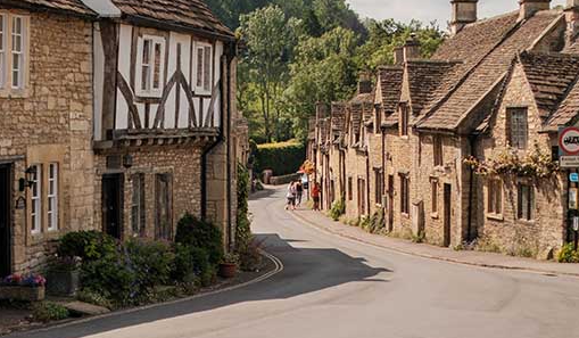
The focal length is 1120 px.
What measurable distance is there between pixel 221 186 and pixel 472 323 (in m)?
12.1

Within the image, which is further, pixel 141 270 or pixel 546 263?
pixel 546 263

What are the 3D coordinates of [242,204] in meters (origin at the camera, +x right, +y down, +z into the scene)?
(-1.44, 1.07, 34.37)

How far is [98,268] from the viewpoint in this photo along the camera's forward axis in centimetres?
2228

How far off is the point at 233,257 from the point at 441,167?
1426 centimetres

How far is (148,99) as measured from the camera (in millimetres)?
26048

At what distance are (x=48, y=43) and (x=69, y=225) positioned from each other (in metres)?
3.89

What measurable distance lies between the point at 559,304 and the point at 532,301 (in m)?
0.77

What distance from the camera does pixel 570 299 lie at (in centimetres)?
2350

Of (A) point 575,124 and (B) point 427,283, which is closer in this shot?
(B) point 427,283

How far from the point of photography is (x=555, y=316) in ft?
67.0

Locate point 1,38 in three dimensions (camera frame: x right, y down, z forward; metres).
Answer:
(-5.46, -2.48, 20.91)

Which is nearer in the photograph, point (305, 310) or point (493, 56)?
point (305, 310)

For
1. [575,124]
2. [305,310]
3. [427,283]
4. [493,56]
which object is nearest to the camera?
[305,310]

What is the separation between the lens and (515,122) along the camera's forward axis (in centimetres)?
3722

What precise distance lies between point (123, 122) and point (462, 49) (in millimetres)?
30833

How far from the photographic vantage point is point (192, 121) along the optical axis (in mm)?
28267

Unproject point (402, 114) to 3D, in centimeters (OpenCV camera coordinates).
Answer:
(484, -237, 4849)

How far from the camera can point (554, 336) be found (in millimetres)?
17833

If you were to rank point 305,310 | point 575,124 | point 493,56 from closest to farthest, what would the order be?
1. point 305,310
2. point 575,124
3. point 493,56

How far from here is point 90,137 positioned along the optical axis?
24260mm

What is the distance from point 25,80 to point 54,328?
5.52m

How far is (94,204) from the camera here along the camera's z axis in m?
24.8
